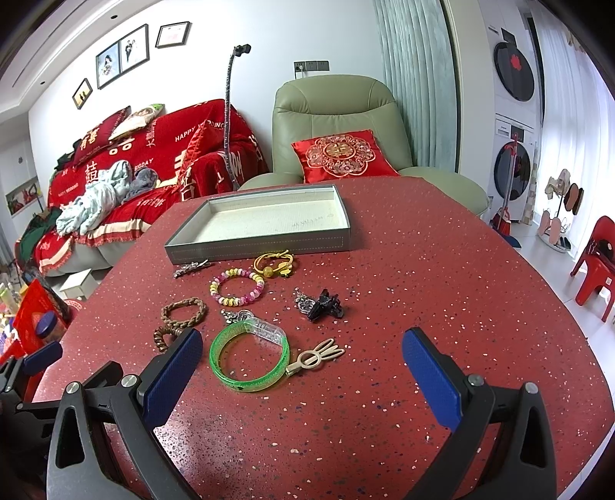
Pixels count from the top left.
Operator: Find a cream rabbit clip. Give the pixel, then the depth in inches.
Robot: (317, 356), 7.7 inches
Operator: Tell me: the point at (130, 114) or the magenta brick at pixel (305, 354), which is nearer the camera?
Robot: I can't see the magenta brick here.
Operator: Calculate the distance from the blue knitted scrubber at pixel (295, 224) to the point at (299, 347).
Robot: I can't find the blue knitted scrubber in this picture.
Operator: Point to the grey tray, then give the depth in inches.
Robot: (261, 246), 13.0 inches
